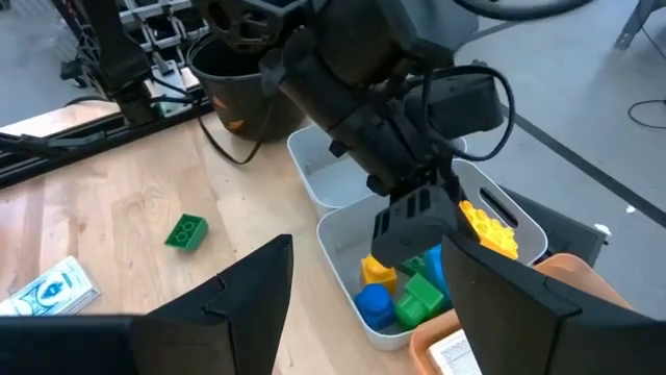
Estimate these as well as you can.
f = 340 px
gripper aperture needed for the blue brick at (373,301)?
Answer: 0.031 m.
Quick check: how far is the green brick at (190,229) from the yellow brick at (376,274)?
Answer: 0.244 m.
The blue brick at (373,301) — real length?
Answer: 0.043 m.
Give your best guess for how wide the green brick at (190,229) is.
Answer: 0.039 m.
